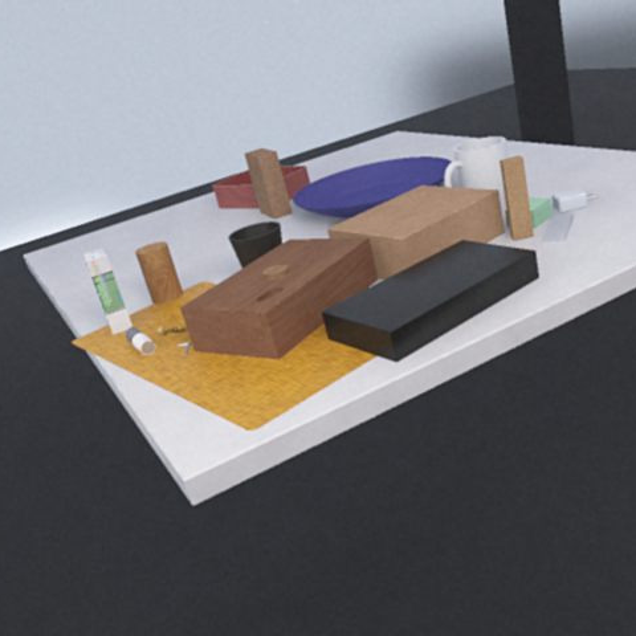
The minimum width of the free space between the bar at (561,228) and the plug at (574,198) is 0.018 meters.
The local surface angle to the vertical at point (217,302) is 89 degrees.
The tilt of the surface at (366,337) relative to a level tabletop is 90 degrees.
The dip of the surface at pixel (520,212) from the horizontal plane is 90 degrees.
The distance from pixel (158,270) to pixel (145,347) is 0.181 meters.
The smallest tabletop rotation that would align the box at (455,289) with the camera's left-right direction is 37 degrees.
